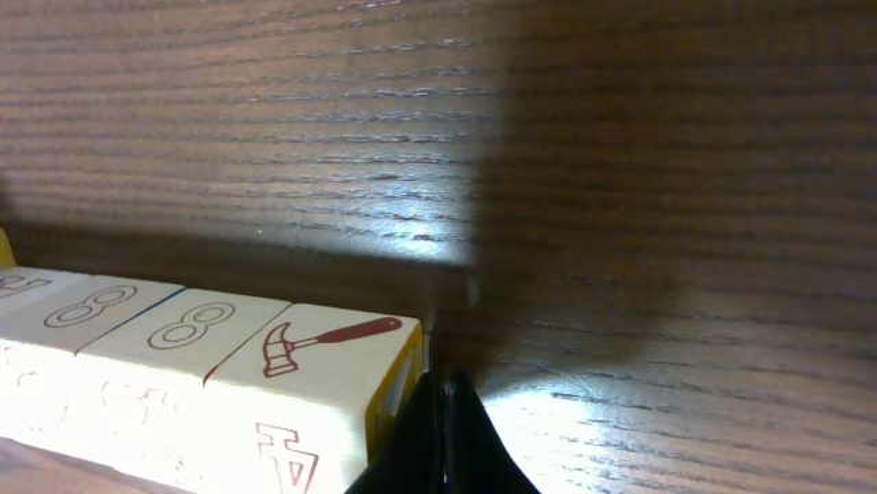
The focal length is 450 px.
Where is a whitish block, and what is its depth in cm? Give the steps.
Pixel: (311, 386)
Edges: (208, 397), (404, 401)
Span in the image = √((404 − 208)² + (401 − 397)²) = 196 px
Actual span ≈ 3.4 cm
Depth = focal length × actual span ÷ span in the image = 450 × 3.4 ÷ 196 = 7.8 cm
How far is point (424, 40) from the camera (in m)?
0.074
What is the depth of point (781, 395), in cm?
7.9
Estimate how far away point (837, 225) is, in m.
0.067
